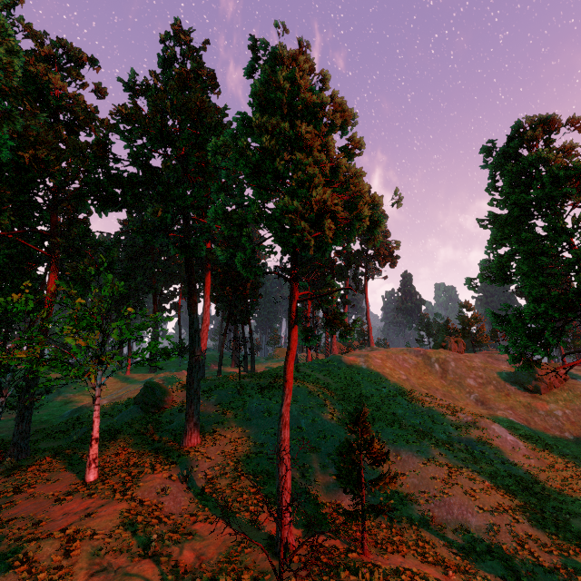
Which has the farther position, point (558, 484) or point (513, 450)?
point (513, 450)

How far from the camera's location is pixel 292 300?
14.1 metres

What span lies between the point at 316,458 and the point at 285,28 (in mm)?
24941

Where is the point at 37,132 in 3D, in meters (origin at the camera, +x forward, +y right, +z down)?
(20.02, -17.42, -10.91)

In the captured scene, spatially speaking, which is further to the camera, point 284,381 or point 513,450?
point 513,450

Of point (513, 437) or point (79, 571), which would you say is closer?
point (79, 571)

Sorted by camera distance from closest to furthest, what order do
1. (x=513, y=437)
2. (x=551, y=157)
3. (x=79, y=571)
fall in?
1. (x=79, y=571)
2. (x=551, y=157)
3. (x=513, y=437)

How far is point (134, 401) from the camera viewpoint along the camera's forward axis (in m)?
27.5

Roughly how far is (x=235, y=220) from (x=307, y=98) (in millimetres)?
6561

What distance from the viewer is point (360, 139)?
1341 centimetres

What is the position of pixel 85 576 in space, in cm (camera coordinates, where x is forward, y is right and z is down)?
(1003, -707, 986)

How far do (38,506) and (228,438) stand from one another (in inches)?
398

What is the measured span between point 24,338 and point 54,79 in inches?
828

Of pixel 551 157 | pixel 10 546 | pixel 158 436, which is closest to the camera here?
pixel 10 546

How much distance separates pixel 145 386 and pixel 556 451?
39150 millimetres

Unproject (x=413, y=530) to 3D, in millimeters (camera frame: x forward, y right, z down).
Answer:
(16609, 7033, 13729)

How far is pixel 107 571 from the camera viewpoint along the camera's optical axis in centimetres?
1022

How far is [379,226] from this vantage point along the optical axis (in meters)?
13.2

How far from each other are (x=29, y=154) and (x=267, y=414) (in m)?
24.7

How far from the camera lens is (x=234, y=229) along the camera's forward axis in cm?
1226

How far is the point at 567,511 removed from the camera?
19797mm

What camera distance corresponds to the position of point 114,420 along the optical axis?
80.9 feet

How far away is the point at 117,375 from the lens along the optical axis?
53281mm
